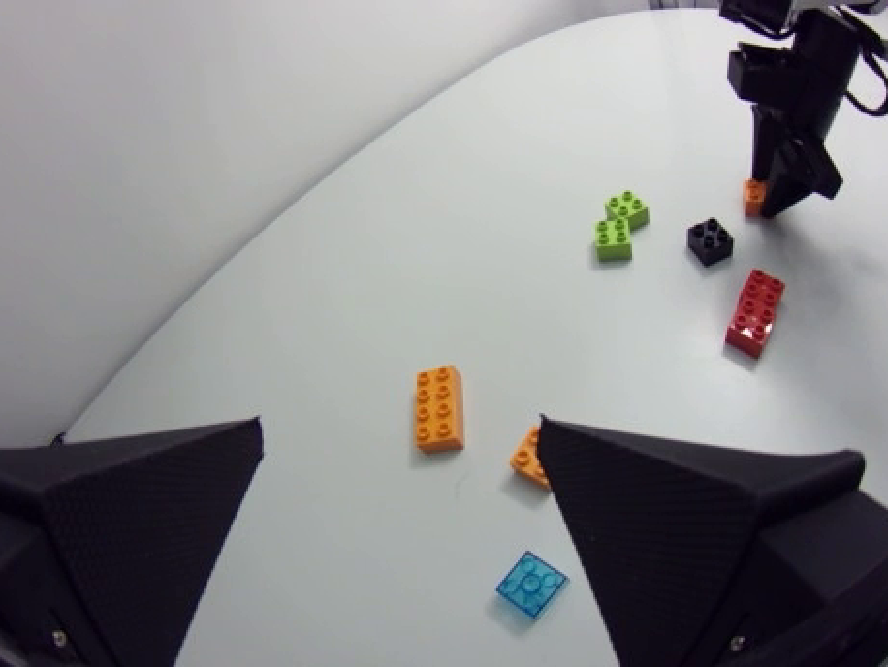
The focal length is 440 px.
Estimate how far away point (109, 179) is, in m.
0.536
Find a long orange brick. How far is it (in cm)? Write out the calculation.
Position in the image: (441, 406)
Opposite edges: (439, 367), (439, 452)
Size in pixels = 452 - 367 = 85 px
Actual size: about 6.5 cm
Distance = focal length * actual size / size in pixels = 440 * 6.5 / 85 = 33.6 cm
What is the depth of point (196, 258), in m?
0.679
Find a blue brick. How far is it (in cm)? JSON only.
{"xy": [530, 584], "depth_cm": 21.3}
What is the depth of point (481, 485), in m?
0.287
